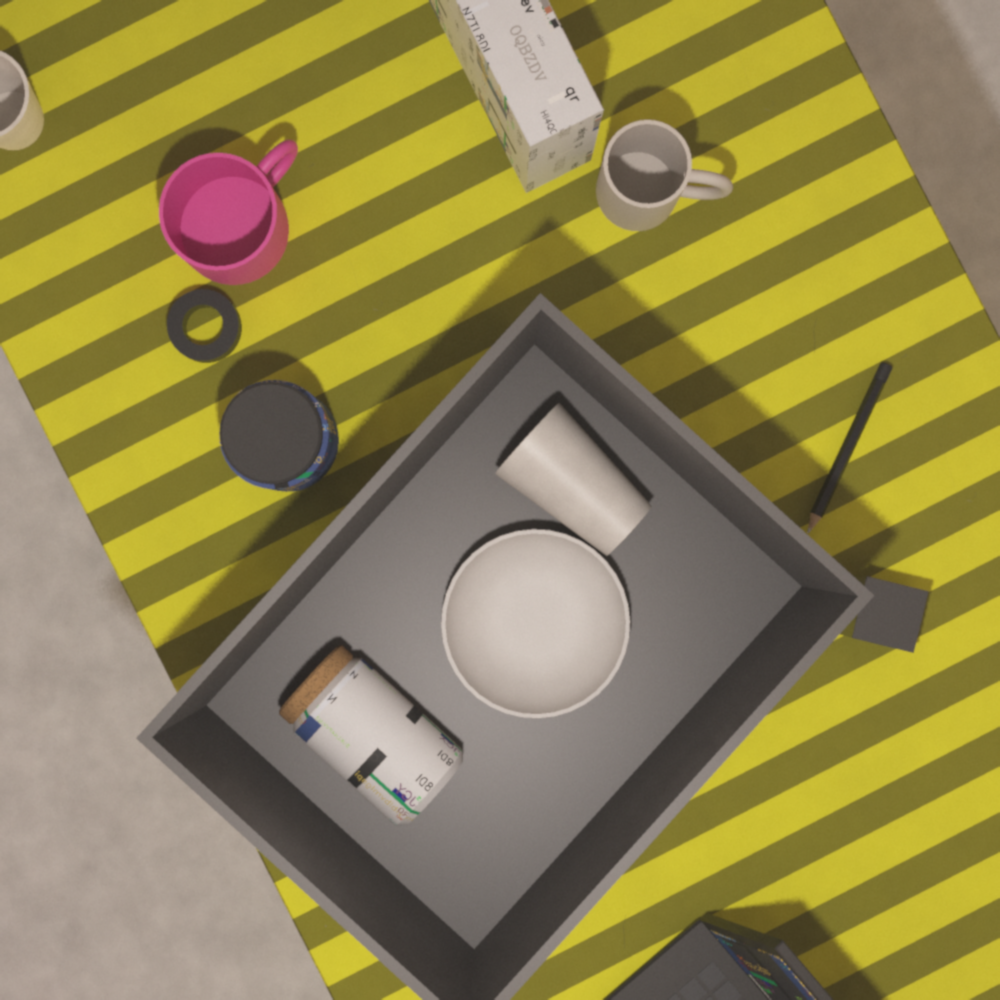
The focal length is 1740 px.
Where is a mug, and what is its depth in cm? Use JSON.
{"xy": [228, 214], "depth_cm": 138.0}
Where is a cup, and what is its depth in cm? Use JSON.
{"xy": [575, 481], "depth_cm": 130.8}
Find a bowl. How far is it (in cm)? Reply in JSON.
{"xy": [535, 623], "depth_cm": 137.1}
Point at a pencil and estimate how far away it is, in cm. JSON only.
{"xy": [849, 444], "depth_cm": 137.1}
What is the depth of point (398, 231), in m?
1.38
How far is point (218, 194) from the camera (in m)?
1.38
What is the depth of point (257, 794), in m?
1.25
